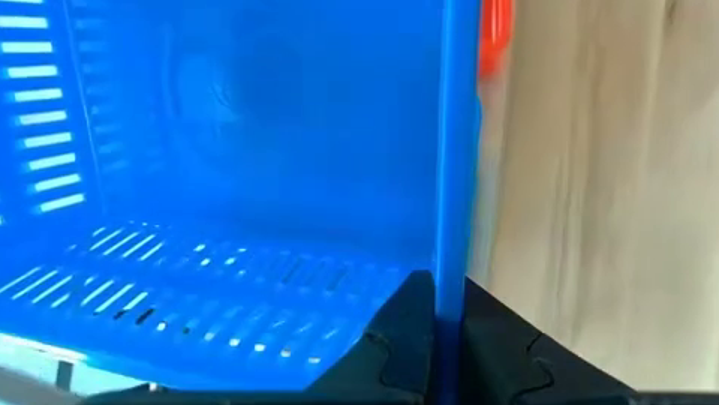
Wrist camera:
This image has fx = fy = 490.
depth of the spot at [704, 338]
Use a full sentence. The camera is separated from the spot at [704, 338] by 22.9 centimeters.
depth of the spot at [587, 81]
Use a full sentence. The camera is separated from the spot at [587, 81] by 26.6 centimeters.
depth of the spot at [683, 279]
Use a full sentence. The camera is separated from the spot at [683, 279] by 23.6 centimeters.
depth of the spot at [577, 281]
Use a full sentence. The camera is separated from the spot at [577, 281] by 25.9 centimeters.
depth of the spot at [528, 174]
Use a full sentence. The camera is separated from the spot at [528, 174] by 27.7 centimeters.
